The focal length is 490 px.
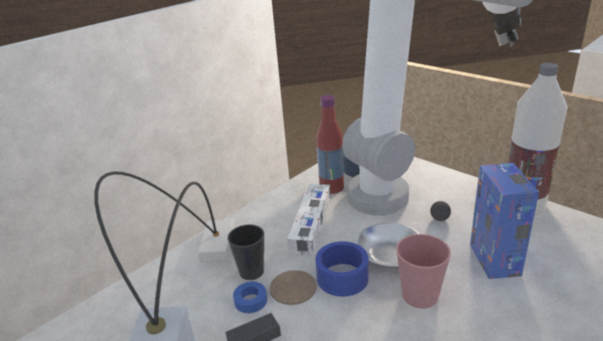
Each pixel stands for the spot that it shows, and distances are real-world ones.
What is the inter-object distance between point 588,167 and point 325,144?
659 millimetres

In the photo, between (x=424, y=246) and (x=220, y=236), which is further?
(x=220, y=236)

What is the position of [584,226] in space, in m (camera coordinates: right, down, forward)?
(0.570, 0.112, 0.980)

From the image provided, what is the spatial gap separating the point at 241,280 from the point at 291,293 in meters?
0.11

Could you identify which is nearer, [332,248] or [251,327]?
[251,327]

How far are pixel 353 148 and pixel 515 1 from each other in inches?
16.47

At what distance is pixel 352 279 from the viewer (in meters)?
0.84

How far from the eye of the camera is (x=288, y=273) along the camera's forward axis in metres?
0.92

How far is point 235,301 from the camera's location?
0.85m

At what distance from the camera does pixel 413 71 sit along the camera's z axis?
1431 millimetres

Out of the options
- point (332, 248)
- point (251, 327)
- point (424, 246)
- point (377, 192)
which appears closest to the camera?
point (251, 327)

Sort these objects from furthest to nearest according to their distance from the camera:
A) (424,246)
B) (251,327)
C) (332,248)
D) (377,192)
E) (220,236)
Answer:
(377,192) → (220,236) → (332,248) → (424,246) → (251,327)

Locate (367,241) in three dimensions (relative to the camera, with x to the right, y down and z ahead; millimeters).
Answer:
(132, 142, 970)

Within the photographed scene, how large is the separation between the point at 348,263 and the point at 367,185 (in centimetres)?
20.6

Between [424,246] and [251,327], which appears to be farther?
[424,246]

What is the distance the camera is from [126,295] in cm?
90.2

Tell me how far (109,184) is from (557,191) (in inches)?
45.42

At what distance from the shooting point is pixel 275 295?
2.855 feet

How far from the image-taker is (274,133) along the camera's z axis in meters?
1.60

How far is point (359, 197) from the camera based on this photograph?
1.06 metres

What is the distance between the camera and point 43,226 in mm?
1138

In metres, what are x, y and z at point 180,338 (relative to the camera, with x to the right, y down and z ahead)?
(-0.153, 0.213, 0.618)

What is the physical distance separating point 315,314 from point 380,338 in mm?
117
